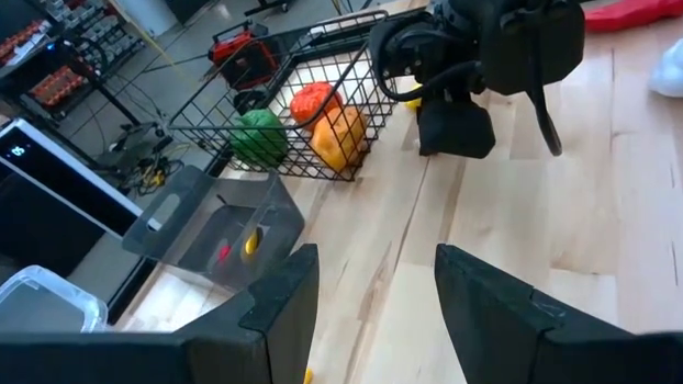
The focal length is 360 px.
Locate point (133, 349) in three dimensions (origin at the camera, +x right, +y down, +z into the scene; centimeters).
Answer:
(-2.1, 1.6, 3.5)

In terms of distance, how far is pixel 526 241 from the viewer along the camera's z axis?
309 mm

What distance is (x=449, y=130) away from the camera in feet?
0.950

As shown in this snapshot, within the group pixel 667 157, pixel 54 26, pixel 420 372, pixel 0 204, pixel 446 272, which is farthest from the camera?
pixel 54 26

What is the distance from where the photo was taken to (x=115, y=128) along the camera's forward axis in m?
3.363

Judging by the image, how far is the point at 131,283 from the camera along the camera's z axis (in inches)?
19.37

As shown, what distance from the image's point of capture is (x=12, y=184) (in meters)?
1.960

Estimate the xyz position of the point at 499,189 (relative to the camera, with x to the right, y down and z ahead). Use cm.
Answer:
(15.9, -0.3, 35.6)

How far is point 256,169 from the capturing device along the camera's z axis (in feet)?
1.852

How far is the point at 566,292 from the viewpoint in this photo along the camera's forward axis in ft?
0.884

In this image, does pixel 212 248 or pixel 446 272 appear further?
pixel 212 248

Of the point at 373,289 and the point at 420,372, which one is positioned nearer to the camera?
the point at 420,372

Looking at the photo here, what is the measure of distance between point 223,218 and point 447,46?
1.238 ft

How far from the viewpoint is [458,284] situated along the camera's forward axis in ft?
0.286

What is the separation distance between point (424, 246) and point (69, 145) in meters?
3.680

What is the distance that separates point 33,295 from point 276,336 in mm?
413

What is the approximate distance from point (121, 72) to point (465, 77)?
4513mm

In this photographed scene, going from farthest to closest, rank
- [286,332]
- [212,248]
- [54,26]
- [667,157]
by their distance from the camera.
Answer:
1. [54,26]
2. [212,248]
3. [667,157]
4. [286,332]

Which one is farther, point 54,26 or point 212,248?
point 54,26

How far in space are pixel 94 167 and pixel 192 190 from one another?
3032 millimetres

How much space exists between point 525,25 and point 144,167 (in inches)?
120.32

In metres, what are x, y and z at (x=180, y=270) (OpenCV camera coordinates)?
(-0.172, 0.084, 0.380)

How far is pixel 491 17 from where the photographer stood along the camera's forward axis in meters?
0.211
